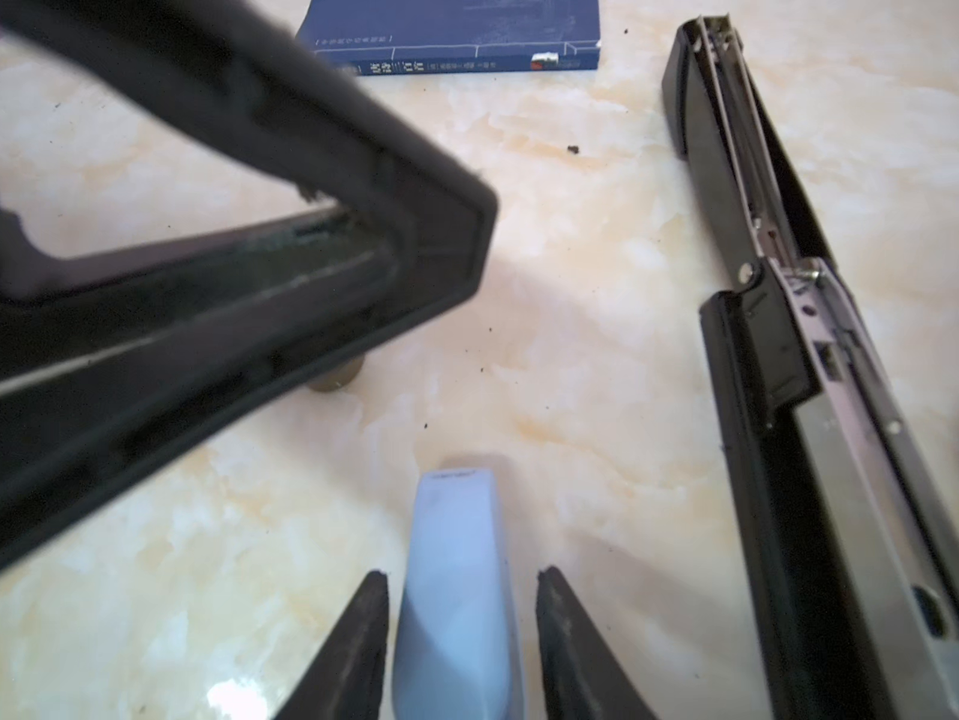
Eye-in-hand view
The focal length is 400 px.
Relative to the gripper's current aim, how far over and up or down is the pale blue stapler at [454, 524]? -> left 0.0 cm, up 1.2 cm
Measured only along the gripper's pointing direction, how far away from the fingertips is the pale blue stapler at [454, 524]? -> 0.7 cm
